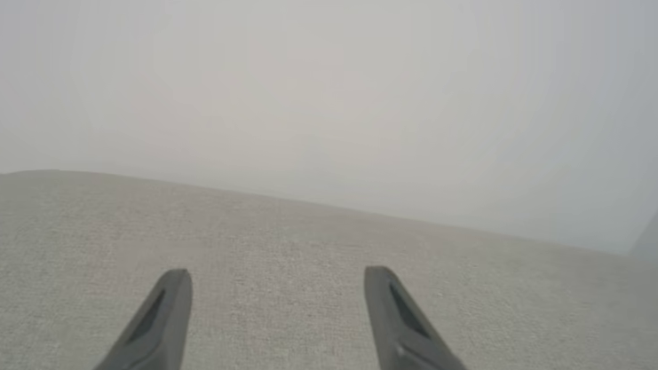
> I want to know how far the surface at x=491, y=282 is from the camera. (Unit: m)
~0.412 metres
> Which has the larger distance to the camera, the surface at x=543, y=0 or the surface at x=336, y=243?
the surface at x=543, y=0
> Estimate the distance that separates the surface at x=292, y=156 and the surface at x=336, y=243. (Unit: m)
~0.264 metres
